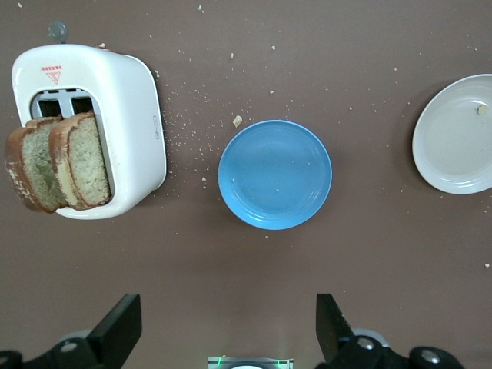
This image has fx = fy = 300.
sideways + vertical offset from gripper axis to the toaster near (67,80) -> left: 20.5 centimeters, up: 17.3 centimeters
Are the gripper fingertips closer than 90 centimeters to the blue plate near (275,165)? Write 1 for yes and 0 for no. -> 1
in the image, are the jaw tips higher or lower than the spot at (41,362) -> higher
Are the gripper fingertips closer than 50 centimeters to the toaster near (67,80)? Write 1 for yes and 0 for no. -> 1
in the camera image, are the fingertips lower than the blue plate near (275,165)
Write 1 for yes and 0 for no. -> 1
